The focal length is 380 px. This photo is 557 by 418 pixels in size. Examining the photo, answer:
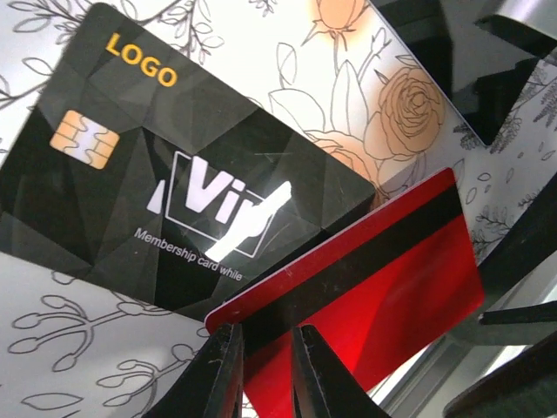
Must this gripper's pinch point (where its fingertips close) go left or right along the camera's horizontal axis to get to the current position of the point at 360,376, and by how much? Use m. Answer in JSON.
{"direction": "right", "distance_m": 0.028}

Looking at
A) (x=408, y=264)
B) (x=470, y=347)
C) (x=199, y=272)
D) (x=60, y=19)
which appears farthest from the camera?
(x=470, y=347)

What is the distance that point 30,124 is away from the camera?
7.1cm

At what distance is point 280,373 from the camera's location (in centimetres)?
10.5

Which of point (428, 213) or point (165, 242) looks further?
point (428, 213)

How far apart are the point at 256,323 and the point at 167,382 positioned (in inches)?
1.03

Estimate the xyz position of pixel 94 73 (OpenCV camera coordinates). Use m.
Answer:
(-0.038, -0.028, 0.075)

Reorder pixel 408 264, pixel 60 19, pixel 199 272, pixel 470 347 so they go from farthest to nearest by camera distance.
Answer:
pixel 470 347 → pixel 408 264 → pixel 199 272 → pixel 60 19

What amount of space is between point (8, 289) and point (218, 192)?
48 millimetres

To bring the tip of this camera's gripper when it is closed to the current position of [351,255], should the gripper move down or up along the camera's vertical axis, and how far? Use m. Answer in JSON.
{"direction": "up", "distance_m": 0.021}

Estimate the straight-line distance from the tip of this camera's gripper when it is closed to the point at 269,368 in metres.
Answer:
0.013

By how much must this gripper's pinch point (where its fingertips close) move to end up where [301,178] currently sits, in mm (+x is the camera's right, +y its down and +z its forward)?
(9, -42, 6)

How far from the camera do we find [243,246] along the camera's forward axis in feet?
0.314

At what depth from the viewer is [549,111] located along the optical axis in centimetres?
14.7

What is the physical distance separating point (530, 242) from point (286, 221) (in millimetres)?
85

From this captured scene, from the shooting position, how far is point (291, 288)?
0.102m

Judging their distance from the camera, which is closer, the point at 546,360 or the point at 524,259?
the point at 546,360

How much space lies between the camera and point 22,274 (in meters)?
0.074

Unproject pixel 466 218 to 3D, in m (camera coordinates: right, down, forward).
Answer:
(0.066, 0.003, 0.134)

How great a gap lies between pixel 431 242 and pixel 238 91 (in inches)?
2.96

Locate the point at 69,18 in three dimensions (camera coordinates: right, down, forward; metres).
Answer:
(-0.041, -0.037, 0.071)

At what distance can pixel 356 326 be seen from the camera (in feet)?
0.369

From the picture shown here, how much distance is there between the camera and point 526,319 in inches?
5.32

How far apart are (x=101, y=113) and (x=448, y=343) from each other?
145 mm

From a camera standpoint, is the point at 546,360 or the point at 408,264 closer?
the point at 546,360

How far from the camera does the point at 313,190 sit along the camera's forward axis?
0.338ft

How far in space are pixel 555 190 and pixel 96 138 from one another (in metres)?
0.138
